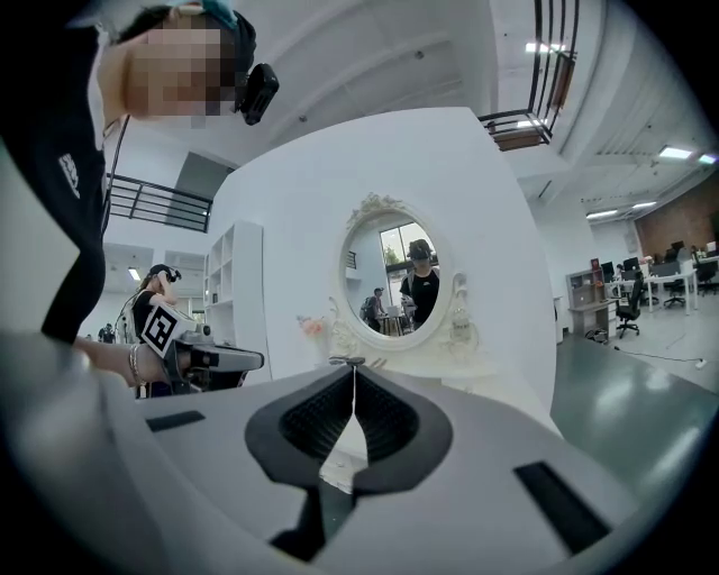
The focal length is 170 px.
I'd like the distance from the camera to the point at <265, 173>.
I'd say 1474 mm.

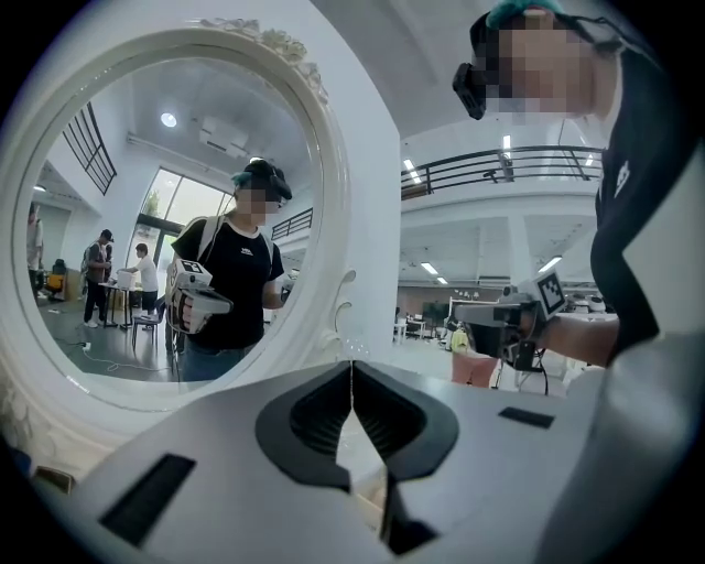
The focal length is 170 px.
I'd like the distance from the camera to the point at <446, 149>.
I'd say 3179 mm.

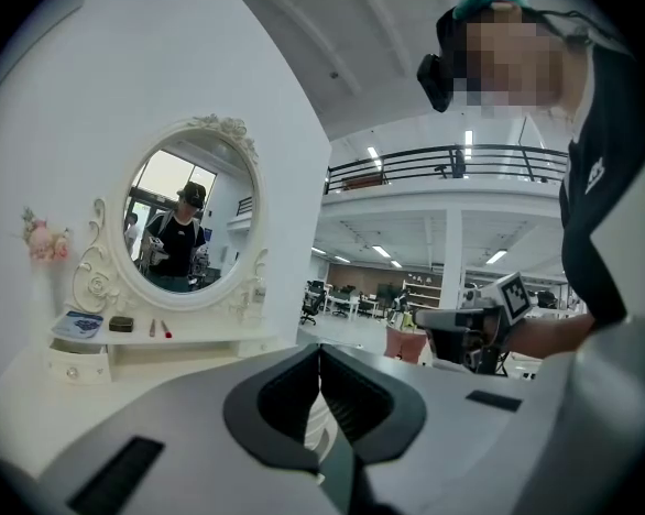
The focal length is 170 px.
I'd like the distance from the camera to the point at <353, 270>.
I'd say 5217 mm.

